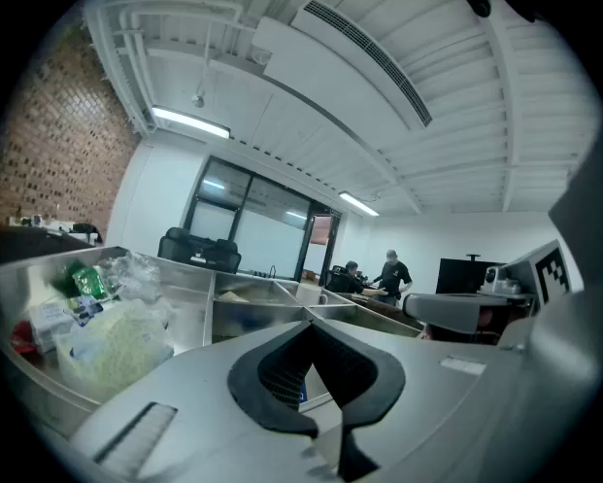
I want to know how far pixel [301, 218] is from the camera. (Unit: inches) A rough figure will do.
138

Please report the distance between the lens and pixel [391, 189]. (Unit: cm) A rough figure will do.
255

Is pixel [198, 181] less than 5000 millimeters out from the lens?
yes

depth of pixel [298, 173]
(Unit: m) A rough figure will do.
2.88

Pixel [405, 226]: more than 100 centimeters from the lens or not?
yes

